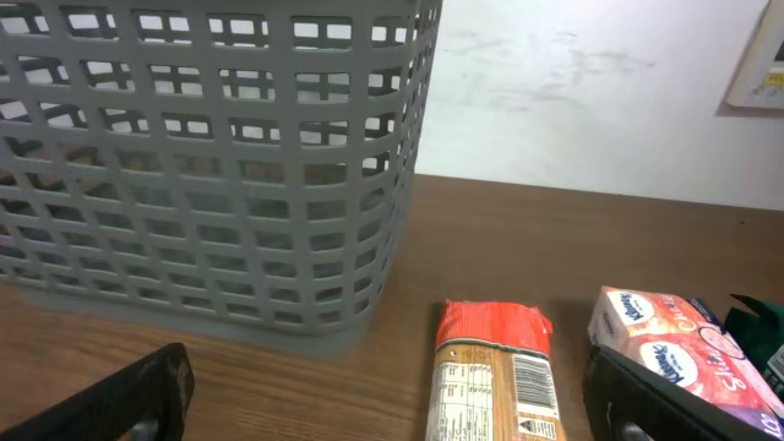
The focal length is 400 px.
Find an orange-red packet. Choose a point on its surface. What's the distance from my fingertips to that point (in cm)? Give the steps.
Where the fingertips would meet: pixel (387, 365), depth ~ 9.5 cm
Orange-red packet: pixel (496, 366), depth ~ 27.2 cm
Forward = object depth - fingertip depth = 27.2 - 9.5 = 17.7 cm
Right of the fingertips ~ 7.5 cm
Down from the fingertips ~ 6.7 cm
Straight-line distance = sqrt(forward**2 + right**2 + down**2) = sqrt(17.7**2 + 7.5**2 + 6.7**2) = 20.4 cm
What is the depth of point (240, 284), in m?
0.292
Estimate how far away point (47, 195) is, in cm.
25.3
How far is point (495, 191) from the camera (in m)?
0.586
